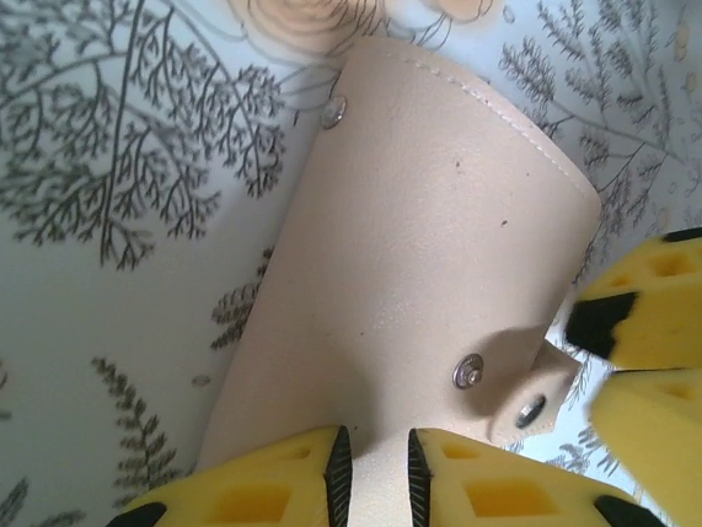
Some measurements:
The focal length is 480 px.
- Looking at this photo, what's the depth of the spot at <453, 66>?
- 3.2 inches
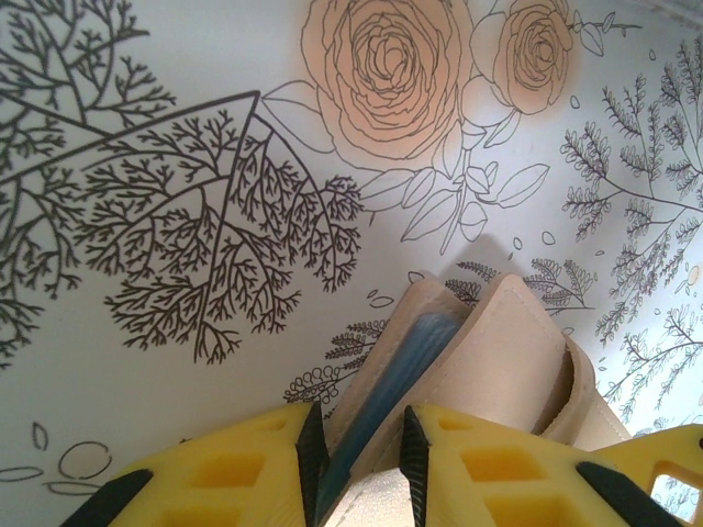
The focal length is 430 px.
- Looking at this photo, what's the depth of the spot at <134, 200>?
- 2.6 inches
